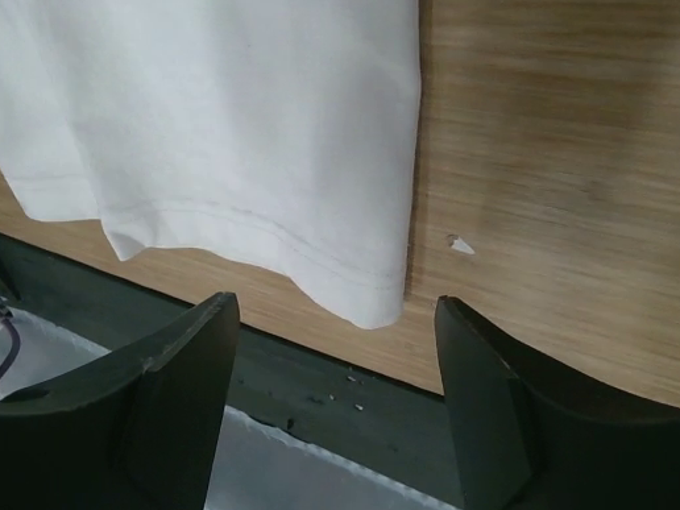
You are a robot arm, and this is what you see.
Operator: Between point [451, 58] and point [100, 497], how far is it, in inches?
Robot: About 4.7 in.
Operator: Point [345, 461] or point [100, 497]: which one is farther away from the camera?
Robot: Point [345, 461].
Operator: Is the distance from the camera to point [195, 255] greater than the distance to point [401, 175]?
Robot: Yes.
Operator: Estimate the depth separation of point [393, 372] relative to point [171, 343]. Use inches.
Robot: About 6.0 in.
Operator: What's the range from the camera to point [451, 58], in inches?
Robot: About 5.2 in.
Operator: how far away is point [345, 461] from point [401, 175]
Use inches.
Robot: About 9.8 in.
